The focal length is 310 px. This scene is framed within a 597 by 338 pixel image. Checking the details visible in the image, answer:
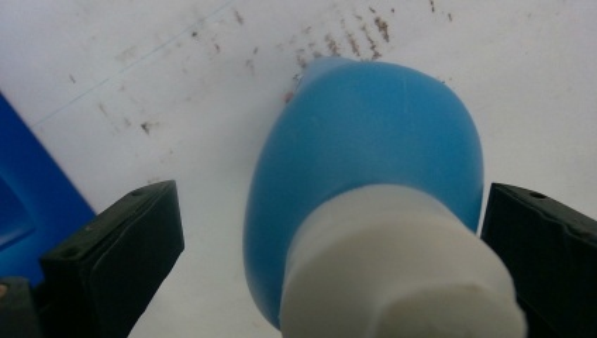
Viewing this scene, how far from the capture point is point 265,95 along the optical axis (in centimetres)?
21.6

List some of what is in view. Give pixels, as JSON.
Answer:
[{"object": "bottle", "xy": [366, 154]}, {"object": "white cap", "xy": [393, 268]}]

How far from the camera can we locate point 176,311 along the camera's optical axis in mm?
276

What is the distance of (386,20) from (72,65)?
8.54 inches

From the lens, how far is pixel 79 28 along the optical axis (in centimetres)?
20.4

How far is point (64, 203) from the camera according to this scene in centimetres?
22.2

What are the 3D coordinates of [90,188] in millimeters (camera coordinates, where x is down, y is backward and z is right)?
(15, -239, -164)

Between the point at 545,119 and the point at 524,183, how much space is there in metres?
0.050

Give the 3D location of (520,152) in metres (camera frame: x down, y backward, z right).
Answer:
(-0.012, -0.225, 0.164)

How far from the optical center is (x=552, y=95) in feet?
0.695

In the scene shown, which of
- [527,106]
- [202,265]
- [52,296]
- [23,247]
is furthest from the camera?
[202,265]

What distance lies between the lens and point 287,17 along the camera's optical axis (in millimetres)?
200

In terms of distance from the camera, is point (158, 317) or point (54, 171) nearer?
point (54, 171)

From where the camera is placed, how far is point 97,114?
221mm

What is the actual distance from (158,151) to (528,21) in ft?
0.889

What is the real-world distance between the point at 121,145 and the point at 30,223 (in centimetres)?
7.4

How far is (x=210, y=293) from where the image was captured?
0.270 m

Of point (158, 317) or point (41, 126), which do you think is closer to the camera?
point (41, 126)
